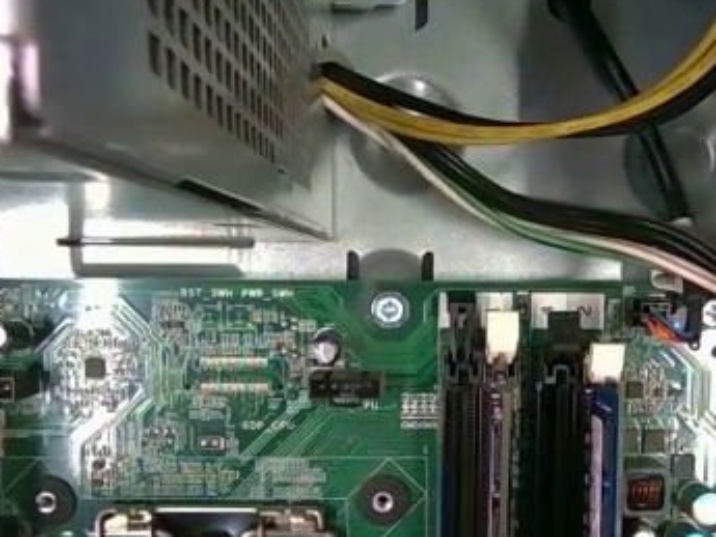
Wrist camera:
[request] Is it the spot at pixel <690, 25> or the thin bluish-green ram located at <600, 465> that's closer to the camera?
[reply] That would be the thin bluish-green ram located at <600, 465>.
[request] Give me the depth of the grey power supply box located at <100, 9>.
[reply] Maybe 5.3 centimetres.
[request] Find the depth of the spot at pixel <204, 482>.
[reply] 18.6 centimetres or so.
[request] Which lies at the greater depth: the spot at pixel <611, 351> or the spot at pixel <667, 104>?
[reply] The more distant is the spot at pixel <611, 351>.
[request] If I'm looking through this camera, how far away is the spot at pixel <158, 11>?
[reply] 6.5 centimetres or so.
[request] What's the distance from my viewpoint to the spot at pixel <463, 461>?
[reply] Roughly 17.7 centimetres from the viewpoint.
